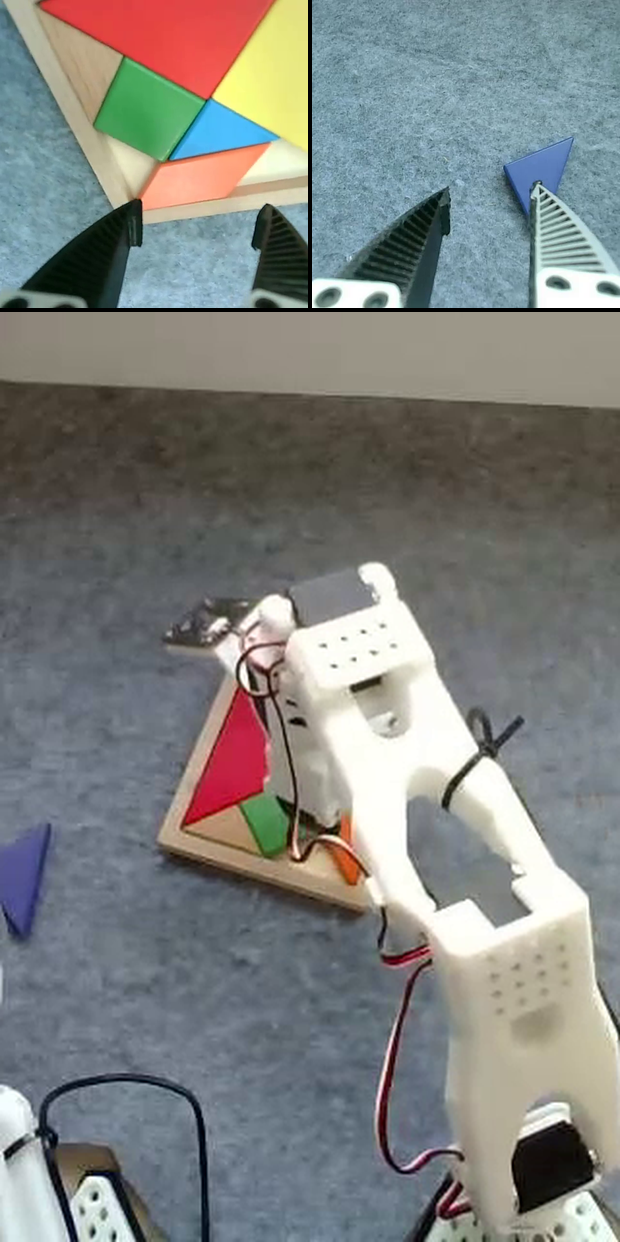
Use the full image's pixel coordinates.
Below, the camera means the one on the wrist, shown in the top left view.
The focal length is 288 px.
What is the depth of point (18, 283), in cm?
22.0
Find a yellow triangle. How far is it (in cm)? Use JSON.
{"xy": [296, 77], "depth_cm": 10.8}
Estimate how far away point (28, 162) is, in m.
0.15
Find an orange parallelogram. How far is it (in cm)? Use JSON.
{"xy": [196, 180], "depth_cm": 13.7}
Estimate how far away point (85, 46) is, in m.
0.11
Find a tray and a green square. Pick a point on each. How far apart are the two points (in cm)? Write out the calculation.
Tray: at (70, 108), depth ≈ 12.6 cm
Green square: at (147, 115), depth ≈ 12.2 cm
Gap across the image ≈ 3.4 cm
Depth gap = 12.6 - 12.2 = 0.4 cm
Total distance = √(gap across the image² + depth gap²) = √(3.4² + 0.4²) = 3.4 cm
